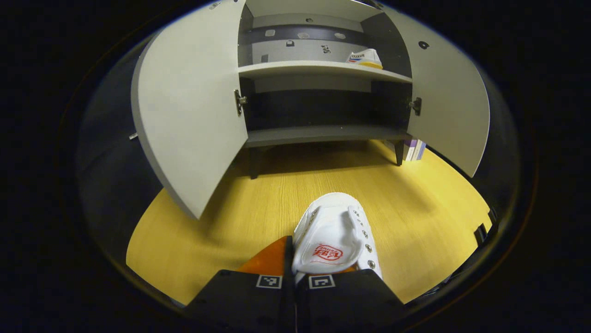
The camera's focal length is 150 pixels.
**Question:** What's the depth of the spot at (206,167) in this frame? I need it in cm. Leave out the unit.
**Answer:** 16.3

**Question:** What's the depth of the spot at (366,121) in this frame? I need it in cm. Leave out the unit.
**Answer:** 44.4

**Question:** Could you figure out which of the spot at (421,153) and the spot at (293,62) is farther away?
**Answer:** spot at (421,153)

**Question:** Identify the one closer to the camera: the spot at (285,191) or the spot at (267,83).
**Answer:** spot at (285,191)

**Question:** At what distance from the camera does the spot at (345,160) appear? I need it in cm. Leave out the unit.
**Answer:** 46.4

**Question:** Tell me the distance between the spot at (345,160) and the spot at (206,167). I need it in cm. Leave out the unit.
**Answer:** 40.9

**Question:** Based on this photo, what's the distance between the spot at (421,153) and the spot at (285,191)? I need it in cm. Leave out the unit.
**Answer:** 53.0

